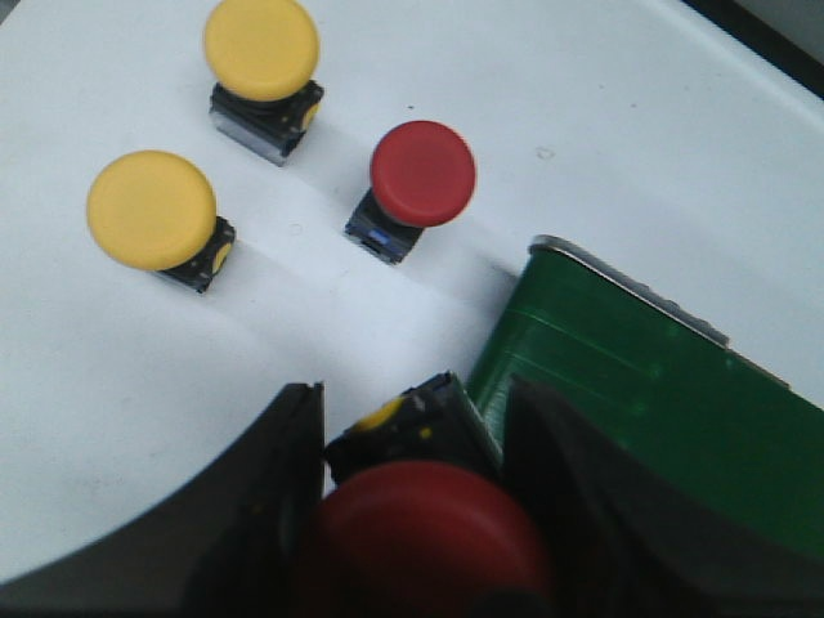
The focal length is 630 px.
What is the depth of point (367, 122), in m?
0.296
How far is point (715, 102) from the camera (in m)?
0.338
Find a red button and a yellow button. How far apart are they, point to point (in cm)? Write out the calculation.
Red button: pixel (421, 173), depth ≈ 21.9 cm
Yellow button: pixel (149, 206), depth ≈ 19.8 cm
Difference across the image ≈ 8.6 cm
Depth difference = 21.9 − 19.8 = 2.1 cm
Total distance = √(difference across the image² + depth difference²) = √(8.6² + 2.1²) = 8.9 cm
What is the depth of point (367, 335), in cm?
28.2
